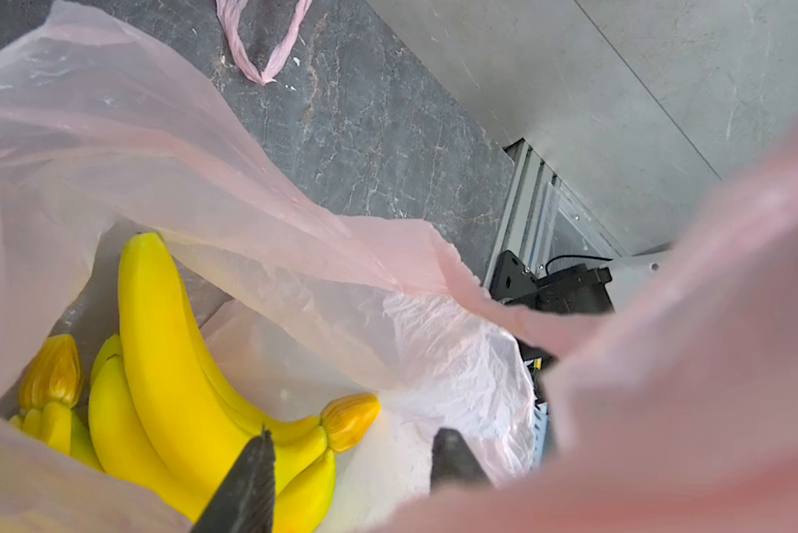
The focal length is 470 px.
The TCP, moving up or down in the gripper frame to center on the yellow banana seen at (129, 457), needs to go 12.6 centimetres down.
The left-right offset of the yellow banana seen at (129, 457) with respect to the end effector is 11.3 centimetres to the left.
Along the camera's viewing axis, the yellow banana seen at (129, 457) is 23.5 centimetres out.
